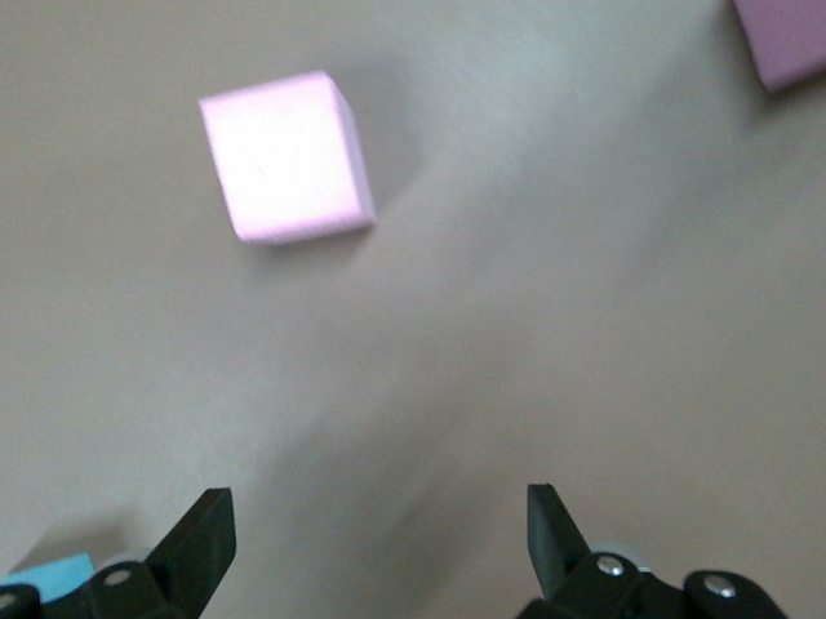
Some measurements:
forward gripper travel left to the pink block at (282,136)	8 cm
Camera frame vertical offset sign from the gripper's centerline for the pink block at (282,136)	up
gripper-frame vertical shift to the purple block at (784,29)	19 cm up
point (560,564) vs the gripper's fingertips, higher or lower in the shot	lower
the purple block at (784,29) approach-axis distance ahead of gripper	10 cm
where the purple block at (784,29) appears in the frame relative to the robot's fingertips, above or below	above
